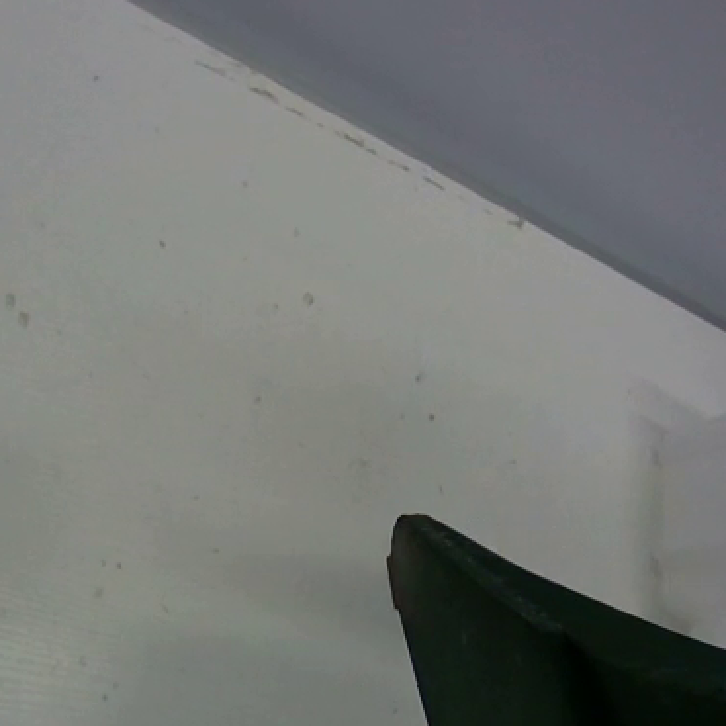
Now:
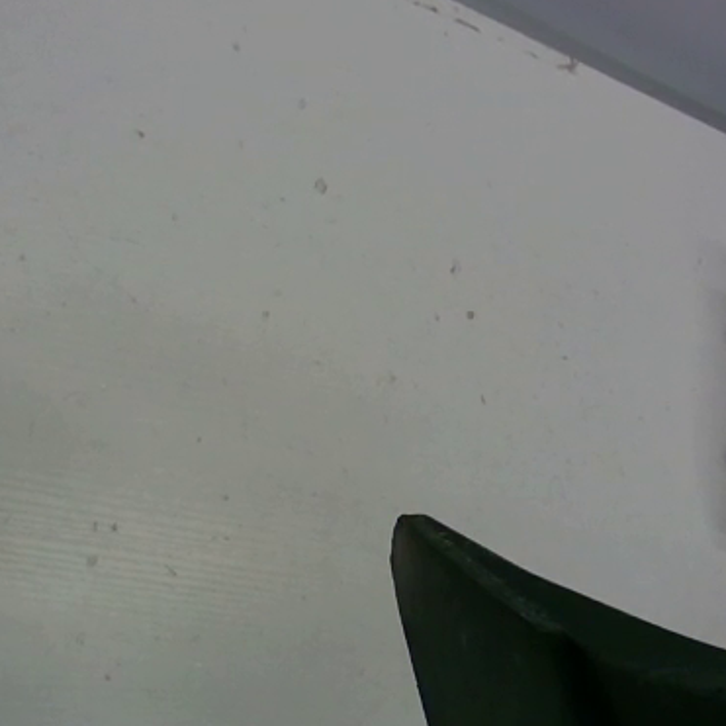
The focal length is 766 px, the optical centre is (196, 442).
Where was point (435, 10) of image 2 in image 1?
[407, 169]
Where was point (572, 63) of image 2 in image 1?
[519, 221]
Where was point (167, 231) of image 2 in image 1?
[179, 323]
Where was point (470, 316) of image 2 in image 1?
[431, 418]
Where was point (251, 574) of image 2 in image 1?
[235, 619]
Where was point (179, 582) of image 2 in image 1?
[171, 619]
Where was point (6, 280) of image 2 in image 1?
[44, 349]
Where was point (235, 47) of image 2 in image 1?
[243, 183]
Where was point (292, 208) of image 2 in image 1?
[283, 314]
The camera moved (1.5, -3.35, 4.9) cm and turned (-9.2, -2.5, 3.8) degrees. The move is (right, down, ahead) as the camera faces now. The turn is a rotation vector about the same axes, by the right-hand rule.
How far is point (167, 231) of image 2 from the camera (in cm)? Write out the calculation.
Same point in image 1: (179, 323)
Lens distortion: small
Without the rotation = (179, 323) rotated by (9.2, 2.5, -3.8) degrees = (200, 193)
Shift in y = 193 - 231 = -38 px
Pixels from centre = 193 - 442 = -249 px
Depth = (focal length * move down - pixels from centre * move ahead) / shift = (766 * (-3.35) - (-249) * 4.9) / (-38) = (-2566.1 - (-1220.1)) / (-38) = -1346 / (-38) = 35.4 cm
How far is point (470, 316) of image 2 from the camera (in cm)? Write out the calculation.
Same point in image 1: (431, 418)
Lens distortion: small
Without the rotation = (431, 418) rotated by (9.2, 2.5, -3.8) degrees = (467, 275)
Shift in y = 275 - 316 = -41 px
Pixels from centre = 275 - 442 = -167 px
Depth = (focal length * move down - pixels from centre * move ahead) / shift = (766 * (-3.35) - (-167) * 4.9) / (-41) = (-2566.1 - (-818.3)) / (-41) = -1747.8 / (-41) = 42.6 cm
